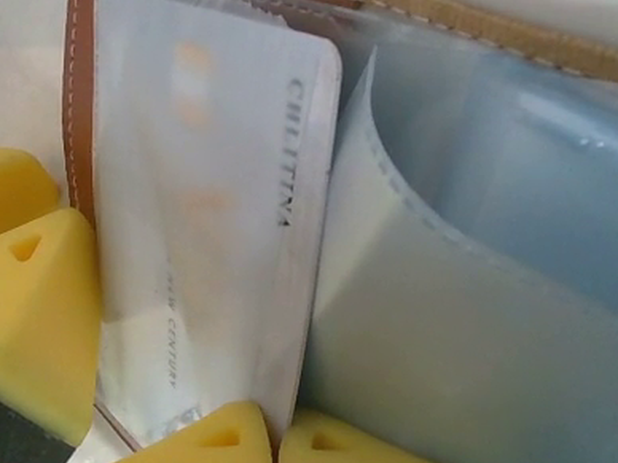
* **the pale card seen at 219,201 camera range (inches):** 3
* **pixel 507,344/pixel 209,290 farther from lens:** pixel 209,290
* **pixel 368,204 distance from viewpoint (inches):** 3
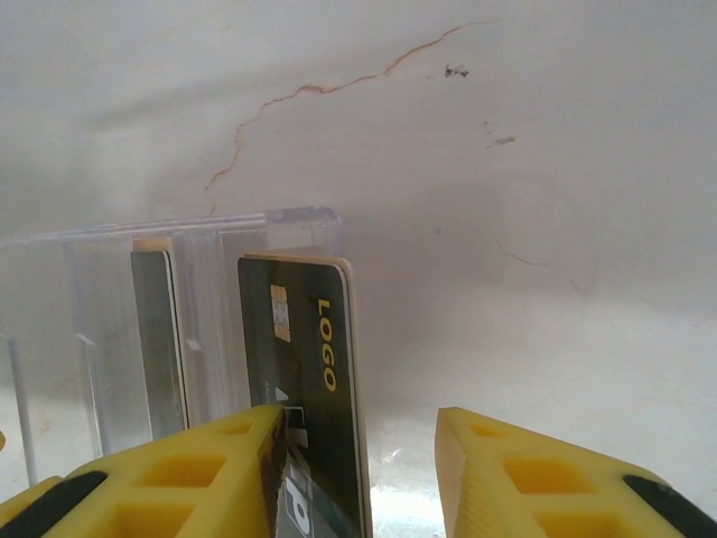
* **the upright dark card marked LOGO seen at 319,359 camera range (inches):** 4
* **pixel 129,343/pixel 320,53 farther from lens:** pixel 129,343
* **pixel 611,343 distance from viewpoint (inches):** 5
